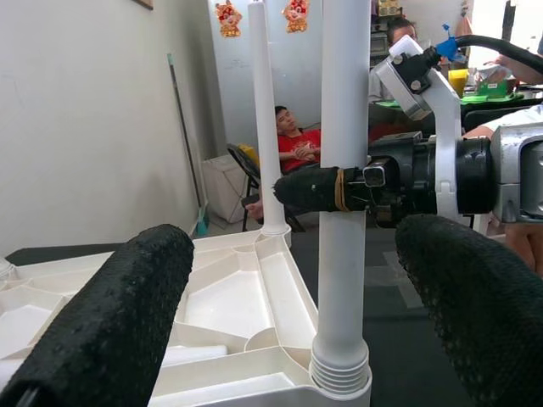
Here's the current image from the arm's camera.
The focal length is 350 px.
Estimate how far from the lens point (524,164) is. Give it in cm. ~18.1 centimetres
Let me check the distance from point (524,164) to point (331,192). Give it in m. ~0.105 metres
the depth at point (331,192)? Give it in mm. ~222 millimetres
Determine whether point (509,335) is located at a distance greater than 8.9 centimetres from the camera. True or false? false
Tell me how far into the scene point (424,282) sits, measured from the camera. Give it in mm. ~86 millimetres
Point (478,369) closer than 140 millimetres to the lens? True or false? true
